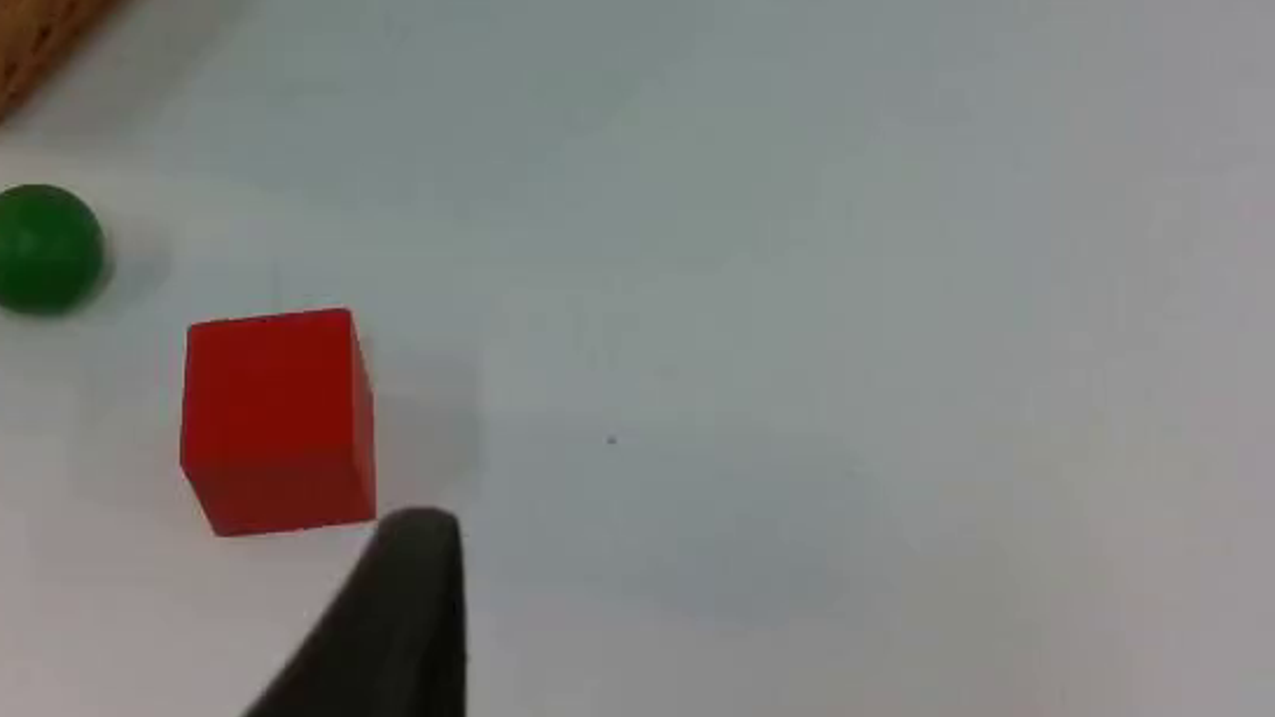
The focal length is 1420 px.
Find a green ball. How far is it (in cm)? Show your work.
Pixel: (33, 246)
Edge pixels: (35, 185), (35, 314)
Size in pixels = 314 − 185 = 129 px
Physical size ≈ 4.3 cm
Depth = focal length × physical size / size in pixels = 1420 × 4.3 / 129 = 47.3 cm
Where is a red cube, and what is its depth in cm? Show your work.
Pixel: (276, 421)
Edge pixels: (266, 316), (286, 530)
Size in pixels = √((286 − 266)² + (530 − 316)²) = 215 px
Physical size ≈ 6.6 cm
Depth = focal length × physical size / size in pixels = 1420 × 6.6 / 215 = 43.6 cm
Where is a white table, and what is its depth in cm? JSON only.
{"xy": [832, 87], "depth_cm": 54.9}
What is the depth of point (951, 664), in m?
0.404
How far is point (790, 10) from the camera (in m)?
0.577
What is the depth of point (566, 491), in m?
0.443
